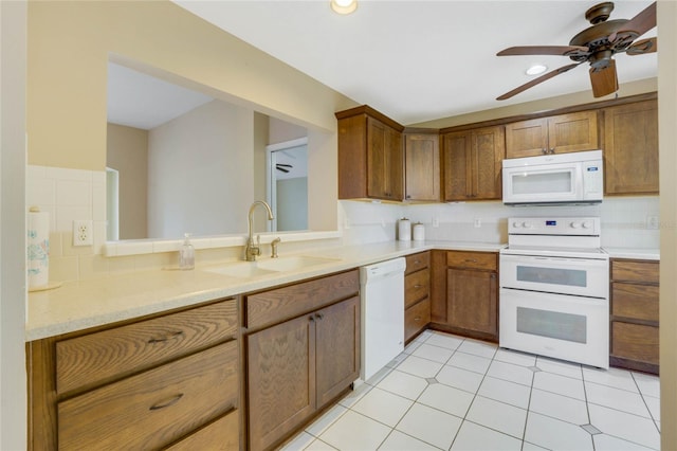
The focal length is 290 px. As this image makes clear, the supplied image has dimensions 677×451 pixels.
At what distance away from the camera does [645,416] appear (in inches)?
67.8

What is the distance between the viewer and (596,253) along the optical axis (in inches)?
91.4

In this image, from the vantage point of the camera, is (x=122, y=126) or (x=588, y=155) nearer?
(x=588, y=155)

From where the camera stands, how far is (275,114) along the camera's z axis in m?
2.27

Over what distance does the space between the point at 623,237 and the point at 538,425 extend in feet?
6.57

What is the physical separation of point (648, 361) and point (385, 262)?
6.72 ft

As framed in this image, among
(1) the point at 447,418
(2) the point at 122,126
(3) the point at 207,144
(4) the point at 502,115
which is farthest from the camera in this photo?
(2) the point at 122,126

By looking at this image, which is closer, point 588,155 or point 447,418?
point 447,418

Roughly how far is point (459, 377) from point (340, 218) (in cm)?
161

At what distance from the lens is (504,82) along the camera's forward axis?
261 centimetres

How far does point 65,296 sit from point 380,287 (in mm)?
1694

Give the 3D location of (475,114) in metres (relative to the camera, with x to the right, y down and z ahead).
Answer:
(1.56, -1.26, 3.34)

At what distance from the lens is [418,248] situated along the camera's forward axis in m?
2.79

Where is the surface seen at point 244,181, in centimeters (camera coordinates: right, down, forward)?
(-113, -53, 353)

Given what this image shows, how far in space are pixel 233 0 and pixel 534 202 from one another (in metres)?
2.88

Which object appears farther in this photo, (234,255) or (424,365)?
(424,365)

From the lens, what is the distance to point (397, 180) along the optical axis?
10.2ft

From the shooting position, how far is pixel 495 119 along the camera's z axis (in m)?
3.08

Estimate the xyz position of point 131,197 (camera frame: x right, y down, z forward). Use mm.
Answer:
(-3483, -472, 4934)

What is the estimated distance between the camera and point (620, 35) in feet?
5.27

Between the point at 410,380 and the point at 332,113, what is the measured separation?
232 centimetres

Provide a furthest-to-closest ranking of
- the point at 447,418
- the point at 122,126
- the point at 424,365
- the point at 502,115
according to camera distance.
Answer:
the point at 122,126 → the point at 502,115 → the point at 424,365 → the point at 447,418

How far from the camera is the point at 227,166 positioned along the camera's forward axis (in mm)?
3715
